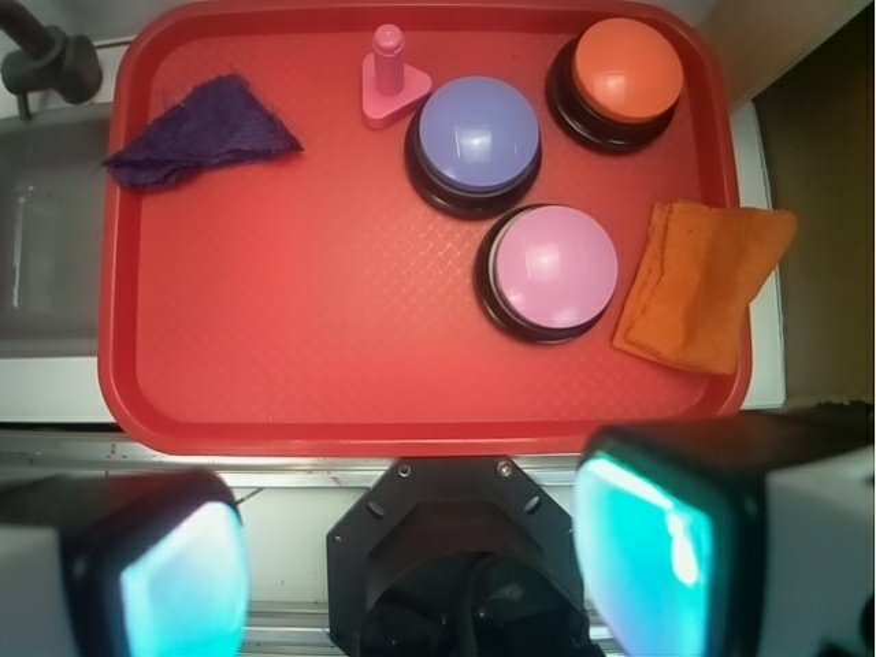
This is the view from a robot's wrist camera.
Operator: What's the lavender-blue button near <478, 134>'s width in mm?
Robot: 72mm
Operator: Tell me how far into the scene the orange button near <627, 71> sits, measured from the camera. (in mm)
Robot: 260mm
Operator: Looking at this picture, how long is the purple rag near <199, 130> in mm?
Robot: 104mm
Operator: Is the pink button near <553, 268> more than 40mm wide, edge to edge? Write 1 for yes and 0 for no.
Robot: 1
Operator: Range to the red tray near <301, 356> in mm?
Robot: 284mm
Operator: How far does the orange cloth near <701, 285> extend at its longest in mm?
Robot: 105mm
